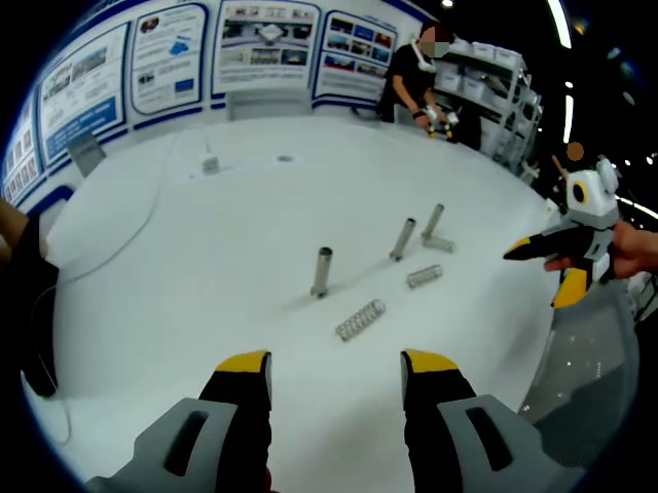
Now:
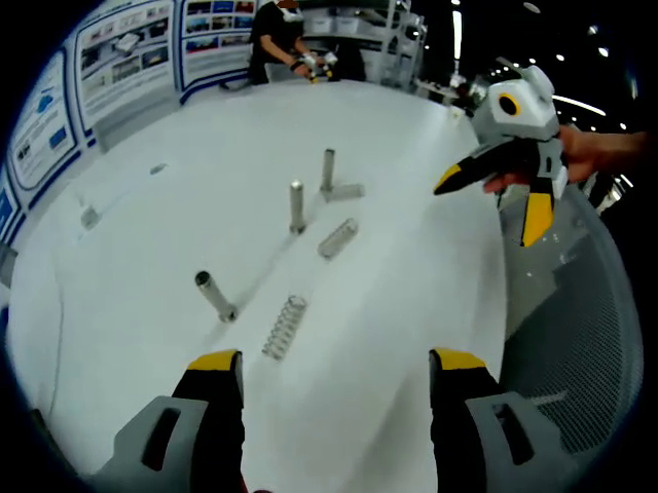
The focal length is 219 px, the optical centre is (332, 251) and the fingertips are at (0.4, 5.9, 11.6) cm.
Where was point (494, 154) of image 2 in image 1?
[559, 236]
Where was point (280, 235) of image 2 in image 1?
[380, 256]
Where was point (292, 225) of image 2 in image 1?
[393, 252]
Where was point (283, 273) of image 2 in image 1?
[374, 283]
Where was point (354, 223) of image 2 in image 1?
[440, 269]
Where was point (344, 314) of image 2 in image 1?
[407, 331]
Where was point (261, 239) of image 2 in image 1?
[365, 252]
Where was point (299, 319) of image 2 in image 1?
[372, 320]
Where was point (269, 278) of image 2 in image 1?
[362, 282]
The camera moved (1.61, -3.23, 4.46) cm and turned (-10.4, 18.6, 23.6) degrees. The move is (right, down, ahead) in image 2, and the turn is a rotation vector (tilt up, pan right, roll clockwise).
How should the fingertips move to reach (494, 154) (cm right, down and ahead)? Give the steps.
In image 1: (559, 236)
Lens distortion: too large to triangulate
Depth ≈ 18.1 cm
Right of the camera ≈ 18.4 cm
Down from the camera ≈ -11.1 cm
Offset = (right, down, depth) - fingertips = (18.4, -11.1, 18.1) - (0.4, 5.9, 11.6) = (18.0, -17.0, 6.5) cm
Between the fingers? no
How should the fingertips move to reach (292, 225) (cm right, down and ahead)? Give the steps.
In image 1: (393, 252)
Lens distortion: small
Corrected for the turn = (393, 252) rotated by (10.4, -18.6, -23.6) degrees = (310, 203)
Disparity in y = 203 - 225 = -22 px
Pixels from centre = 203 - 251 = -48 px
Depth = (focal length × move down - pixels from centre × move ahead) / disparity = (219 × (-3.23) - (-48) × 4.46) / (-22) = (-707.37 - (-214.08)) / (-22) = -493.29 / (-22) = 22.4 cm
Right of the camera = (x - centre x) × depth / focal length = (292 - 332) × 22.4 / 219 = -4.1 cm
Down from the camera = (y - centre y) × depth / focal length = (225 - 251) × 22.4 / 219 = -2.7 cm
Offset = (right, down, depth) - fingertips = (-4.1, -2.7, 22.4) - (0.4, 5.9, 11.6) = (-4.5, -8.6, 10.8) cm
Between the fingers? no
